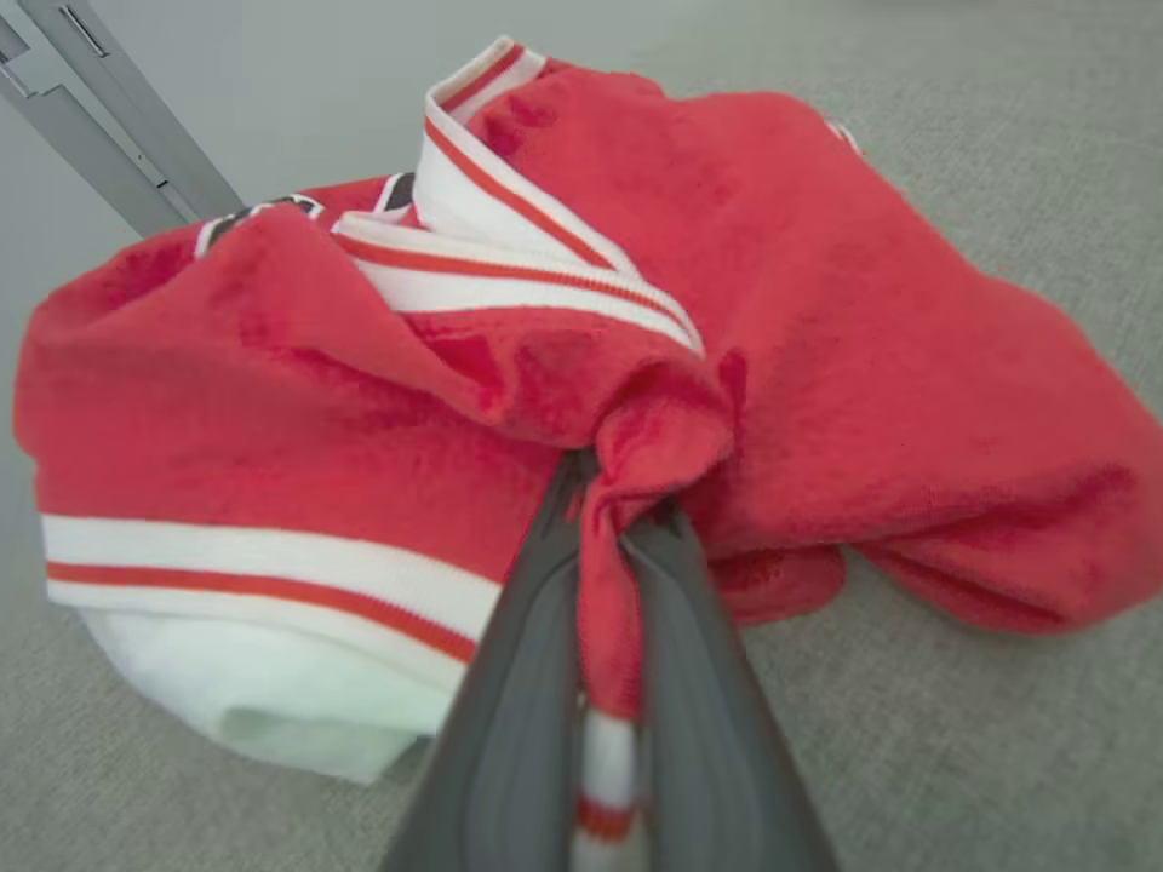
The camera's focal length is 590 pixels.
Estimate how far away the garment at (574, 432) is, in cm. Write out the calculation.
True size ≈ 17.8 cm
Edge pixels: (104, 647), (961, 256)
Size in pixels = √((961 − 104)² + (647 − 256)²) = 942 px
Distance = focal length × true size / size in pixels = 590 × 17.8 / 942 = 11.1 cm
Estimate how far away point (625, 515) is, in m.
0.082
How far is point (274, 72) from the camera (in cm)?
47.6
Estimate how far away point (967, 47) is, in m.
0.248
